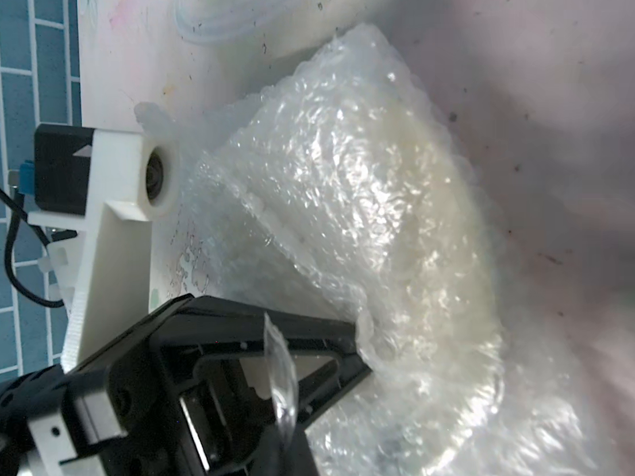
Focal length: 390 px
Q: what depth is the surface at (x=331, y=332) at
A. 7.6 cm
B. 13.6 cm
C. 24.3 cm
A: B
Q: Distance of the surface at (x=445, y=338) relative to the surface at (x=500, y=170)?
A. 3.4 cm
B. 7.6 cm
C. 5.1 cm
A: C
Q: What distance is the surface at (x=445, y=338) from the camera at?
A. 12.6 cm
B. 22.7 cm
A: A
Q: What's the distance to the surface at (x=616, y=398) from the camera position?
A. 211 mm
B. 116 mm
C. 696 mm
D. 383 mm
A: B
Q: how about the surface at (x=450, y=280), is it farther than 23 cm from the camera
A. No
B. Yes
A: A
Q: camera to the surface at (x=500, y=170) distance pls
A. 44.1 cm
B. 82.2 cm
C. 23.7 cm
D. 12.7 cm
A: D
